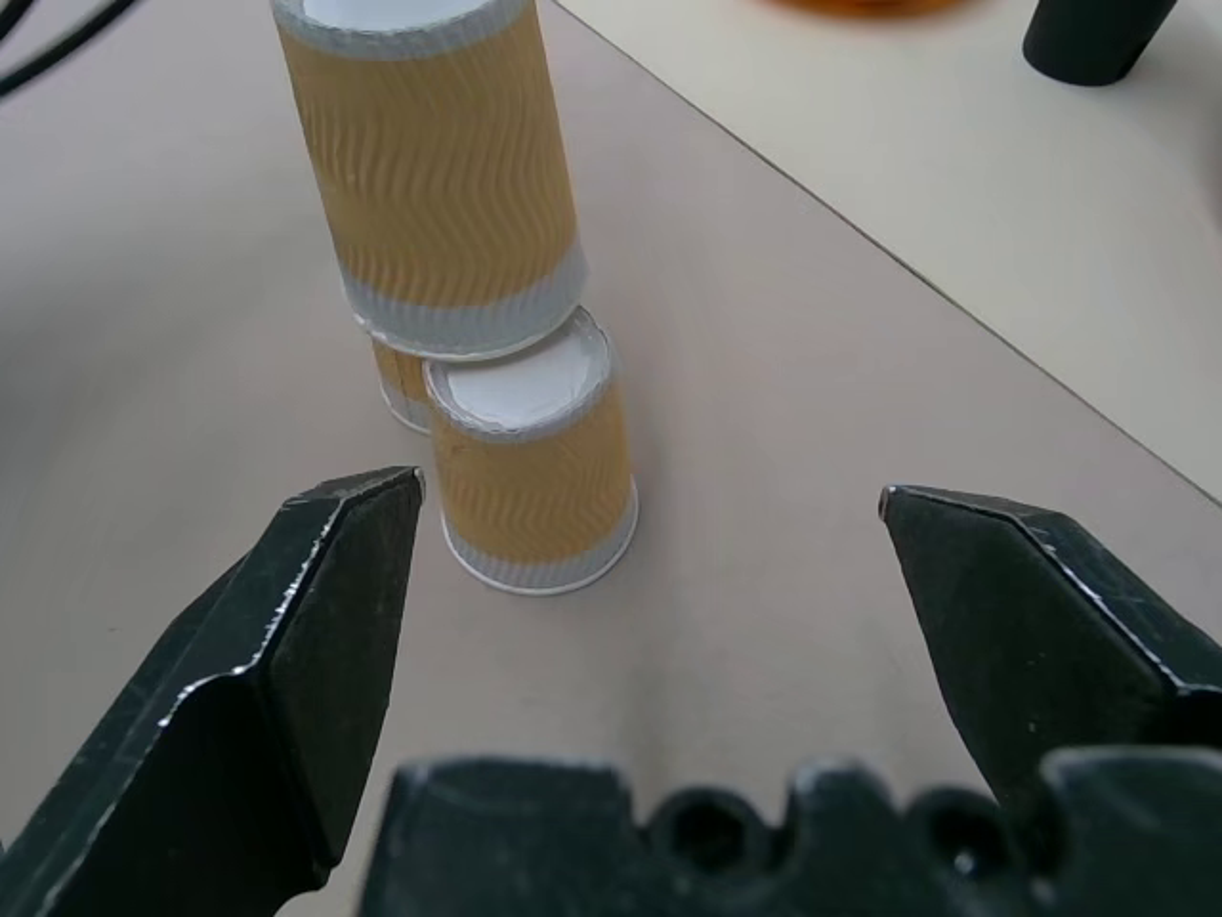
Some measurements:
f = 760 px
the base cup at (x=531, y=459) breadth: 5.7 centimeters
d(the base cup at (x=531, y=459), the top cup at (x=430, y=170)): 7.6 centimeters
